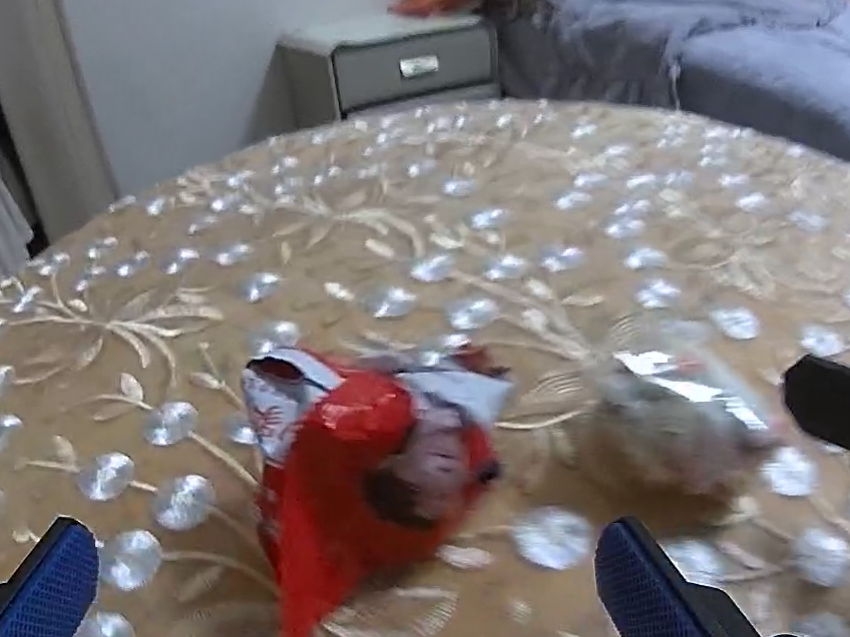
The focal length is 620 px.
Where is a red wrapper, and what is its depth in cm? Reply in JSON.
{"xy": [375, 451], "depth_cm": 15.6}
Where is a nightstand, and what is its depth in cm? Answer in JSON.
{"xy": [369, 62], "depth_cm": 136.4}
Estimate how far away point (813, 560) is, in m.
0.15
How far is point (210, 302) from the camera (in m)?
0.32
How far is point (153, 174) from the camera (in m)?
1.66
